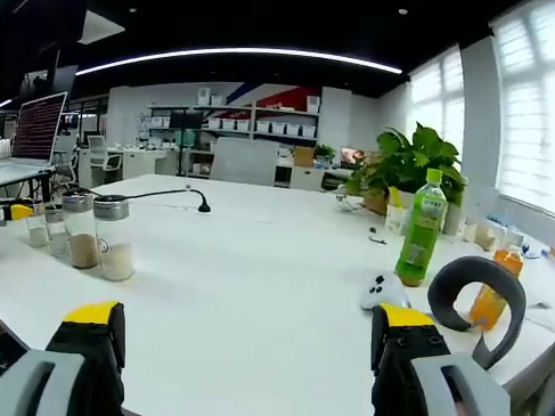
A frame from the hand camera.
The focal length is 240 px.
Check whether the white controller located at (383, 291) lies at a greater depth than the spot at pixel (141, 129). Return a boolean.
false

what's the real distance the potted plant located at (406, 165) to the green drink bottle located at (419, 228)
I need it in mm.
about 388 mm

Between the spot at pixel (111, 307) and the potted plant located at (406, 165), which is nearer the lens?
the spot at pixel (111, 307)

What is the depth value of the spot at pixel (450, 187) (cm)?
about 67.9 cm

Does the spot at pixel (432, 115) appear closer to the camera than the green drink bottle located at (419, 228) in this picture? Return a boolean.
false

